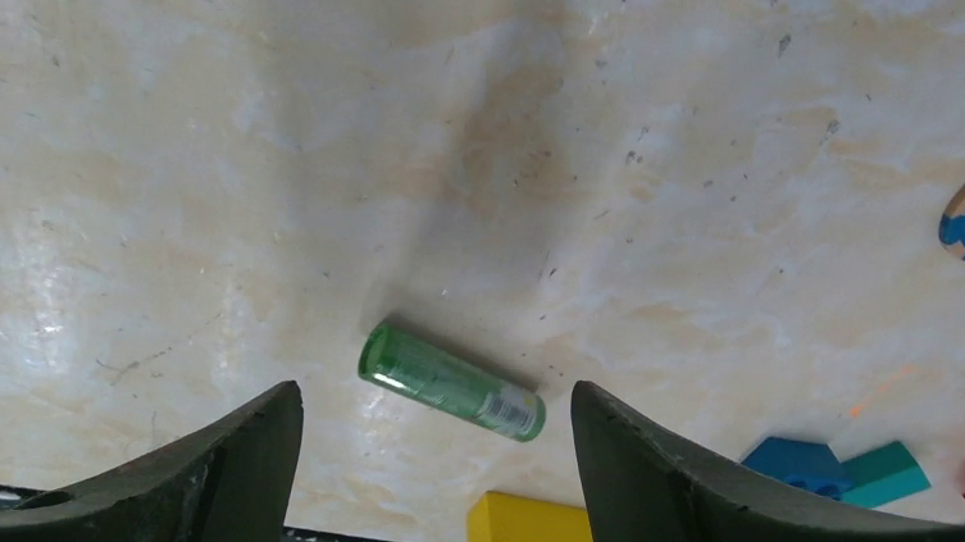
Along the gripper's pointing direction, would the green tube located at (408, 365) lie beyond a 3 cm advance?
no
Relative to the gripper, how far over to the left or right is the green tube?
1.0 cm to the left
